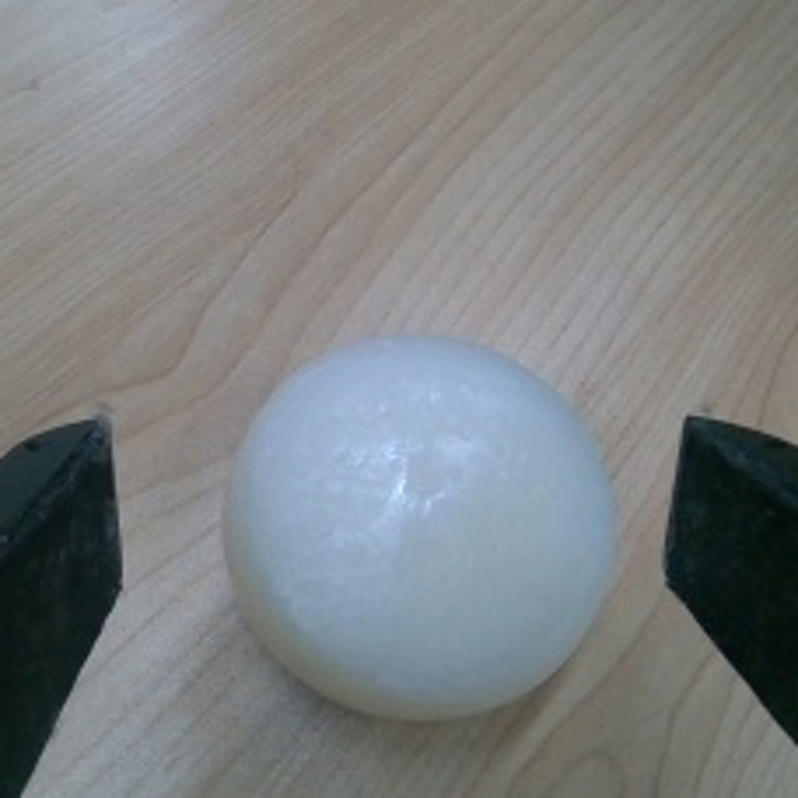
Test: the white soap bar seen at 421,526 width greater than 5 cm?
yes
camera to the white soap bar seen at 421,526 distance pls
Answer in a sentence.
The depth is 11.7 cm.
